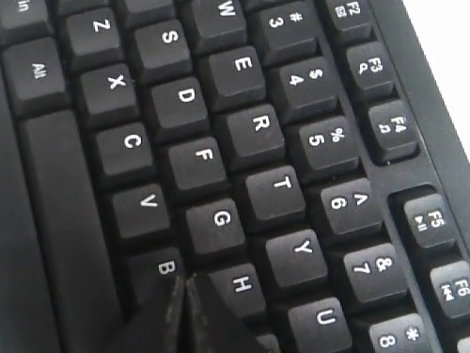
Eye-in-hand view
**Question:** For the fingertips to meet the keyboard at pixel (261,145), what sideways, vertical and forward/back shift is required (inches)?
**Answer:** To get to the keyboard: 0.9in right, 1.7in up and 1.1in forward.

